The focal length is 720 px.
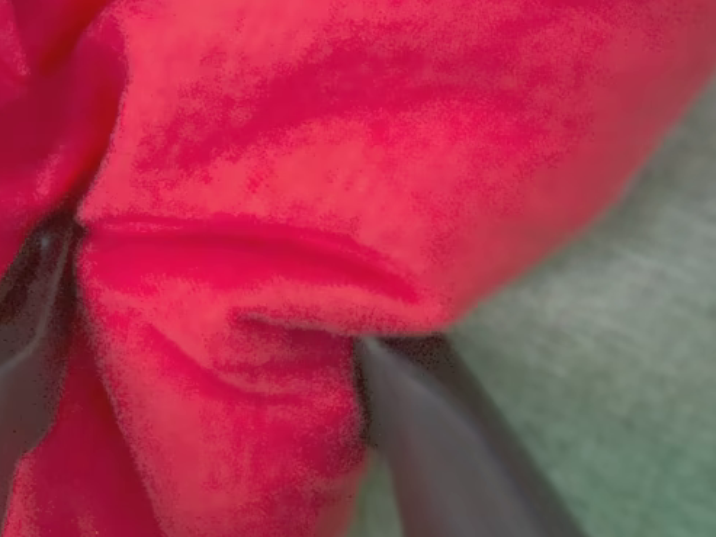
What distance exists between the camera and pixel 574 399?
8.3cm

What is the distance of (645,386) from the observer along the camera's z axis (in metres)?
0.080

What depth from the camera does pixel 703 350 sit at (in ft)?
0.257

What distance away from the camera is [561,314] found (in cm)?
8.2

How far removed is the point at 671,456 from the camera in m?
0.080

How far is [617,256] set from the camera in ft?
0.262

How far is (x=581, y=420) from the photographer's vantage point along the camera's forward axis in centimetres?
8.3

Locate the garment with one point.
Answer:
(143, 42)
